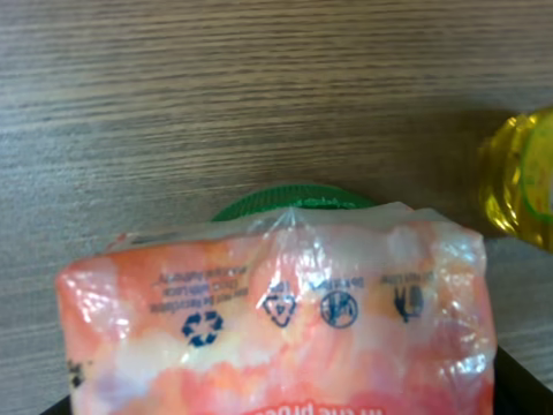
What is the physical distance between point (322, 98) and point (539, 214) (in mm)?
98

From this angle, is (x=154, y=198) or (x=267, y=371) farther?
(x=154, y=198)

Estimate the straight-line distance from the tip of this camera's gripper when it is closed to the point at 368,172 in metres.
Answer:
0.09

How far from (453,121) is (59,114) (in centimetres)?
16.9

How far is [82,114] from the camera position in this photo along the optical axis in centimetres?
16.1

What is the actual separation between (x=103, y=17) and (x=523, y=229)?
191 millimetres

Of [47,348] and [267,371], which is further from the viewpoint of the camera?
[47,348]

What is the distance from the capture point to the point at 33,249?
0.17m

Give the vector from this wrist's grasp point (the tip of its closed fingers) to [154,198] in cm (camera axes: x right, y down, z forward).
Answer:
(-6.0, -3.8, 6.9)

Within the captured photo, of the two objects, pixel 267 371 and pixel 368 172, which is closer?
pixel 267 371

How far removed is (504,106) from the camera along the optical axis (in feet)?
0.54

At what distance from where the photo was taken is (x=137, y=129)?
162mm

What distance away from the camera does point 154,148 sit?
0.16 metres

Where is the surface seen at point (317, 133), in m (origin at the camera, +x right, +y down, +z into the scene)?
(0.018, -0.033, 0.163)

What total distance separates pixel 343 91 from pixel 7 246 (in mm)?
155

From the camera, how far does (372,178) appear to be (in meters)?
0.17

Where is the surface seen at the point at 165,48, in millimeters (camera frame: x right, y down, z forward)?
(-45, -65, 159)

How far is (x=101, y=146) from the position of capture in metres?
0.16

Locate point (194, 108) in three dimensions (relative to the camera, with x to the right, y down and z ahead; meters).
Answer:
(-0.034, -0.041, 0.161)

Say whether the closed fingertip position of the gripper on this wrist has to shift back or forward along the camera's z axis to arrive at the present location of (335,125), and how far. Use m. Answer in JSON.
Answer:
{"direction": "forward", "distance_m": 0.069}

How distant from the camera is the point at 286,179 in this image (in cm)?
16.5

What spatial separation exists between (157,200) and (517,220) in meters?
0.15

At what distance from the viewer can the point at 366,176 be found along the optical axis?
166 mm

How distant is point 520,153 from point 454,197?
0.03 metres

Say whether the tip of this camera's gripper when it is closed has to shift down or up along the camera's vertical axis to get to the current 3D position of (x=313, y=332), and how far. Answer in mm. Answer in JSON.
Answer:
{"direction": "up", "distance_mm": 17}
